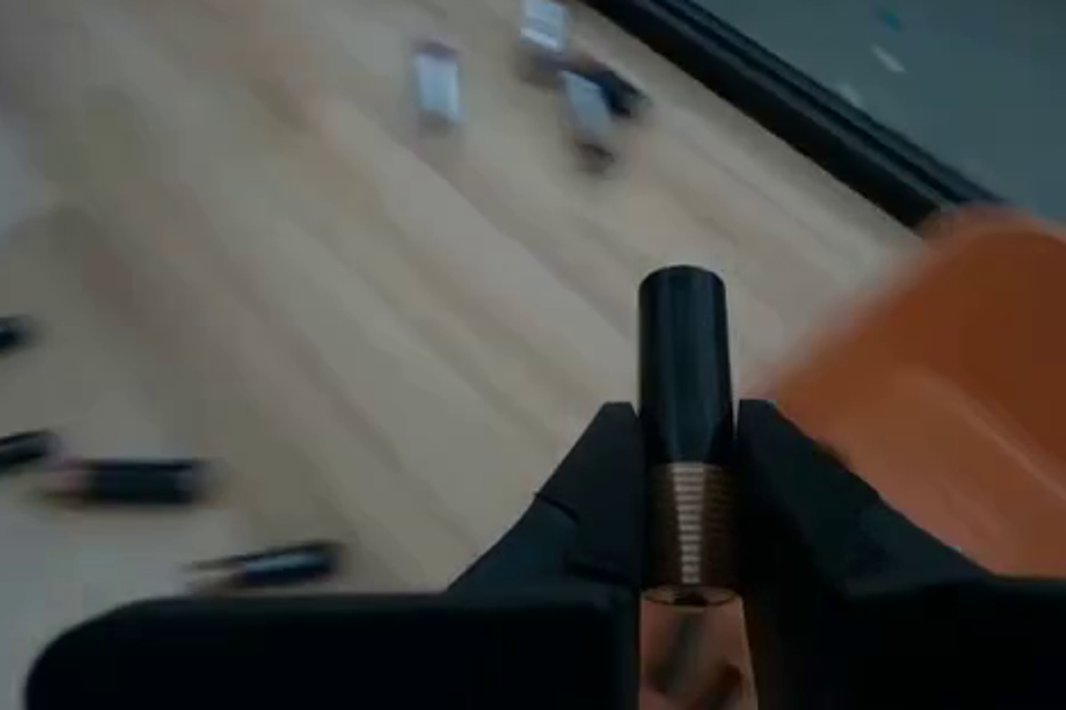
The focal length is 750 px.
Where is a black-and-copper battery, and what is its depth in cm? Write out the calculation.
Pixel: (302, 562)
Opposite edges: (192, 581), (340, 556)
Size in the image = √((340 − 192)² + (581 − 556)²) = 150 px
True size ≈ 4.4 cm
Distance = focal length × true size ÷ size in the image = 750 × 4.4 ÷ 150 = 22.0 cm
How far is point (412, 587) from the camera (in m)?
0.23
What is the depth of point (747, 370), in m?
0.28
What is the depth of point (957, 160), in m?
1.58
